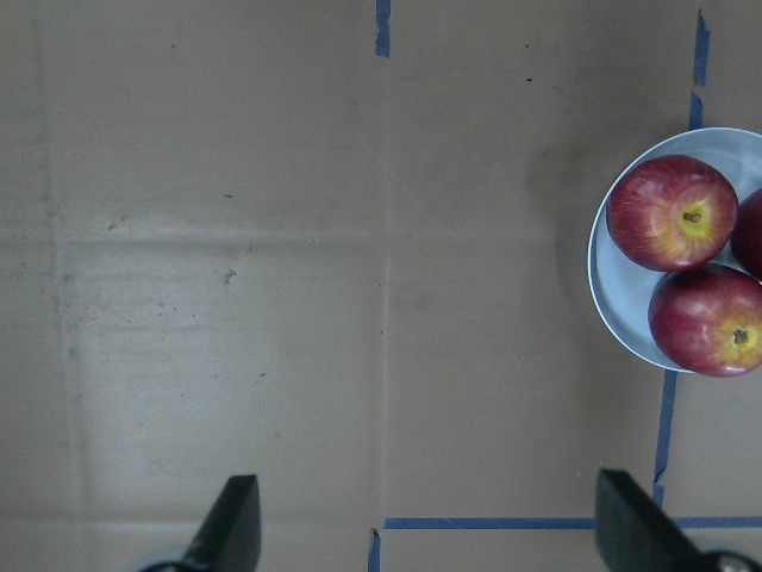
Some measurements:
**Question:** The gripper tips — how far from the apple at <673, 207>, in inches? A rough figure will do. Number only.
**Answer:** 11

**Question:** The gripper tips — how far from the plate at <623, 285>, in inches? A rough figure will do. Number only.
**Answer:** 12

